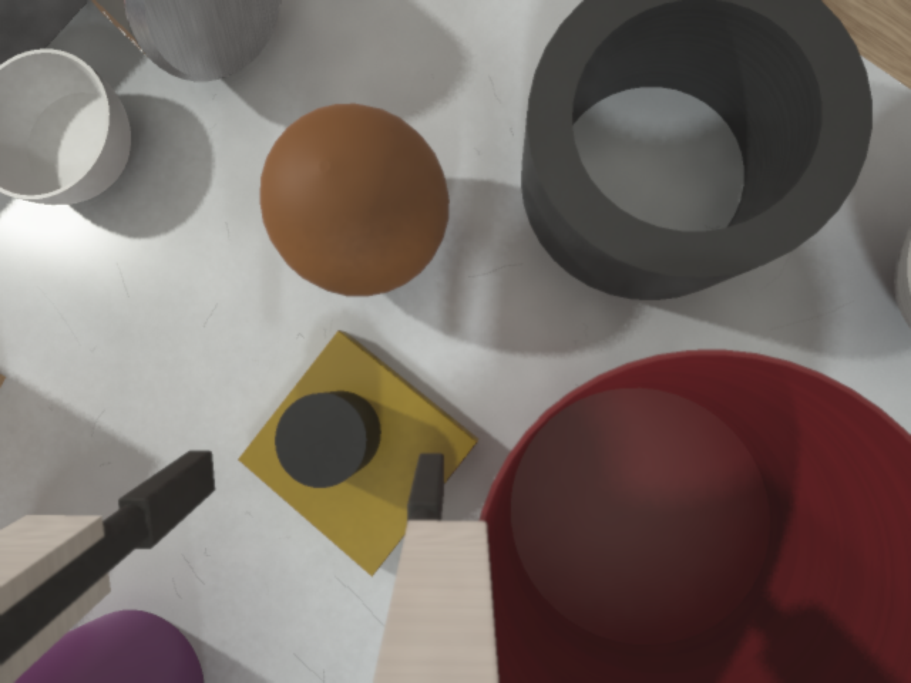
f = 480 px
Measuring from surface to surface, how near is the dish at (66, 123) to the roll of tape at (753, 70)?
0.169 m
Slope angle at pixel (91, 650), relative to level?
88 degrees
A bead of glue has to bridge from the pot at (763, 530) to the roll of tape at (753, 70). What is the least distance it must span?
0.027 m
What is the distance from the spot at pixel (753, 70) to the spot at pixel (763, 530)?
0.168 m
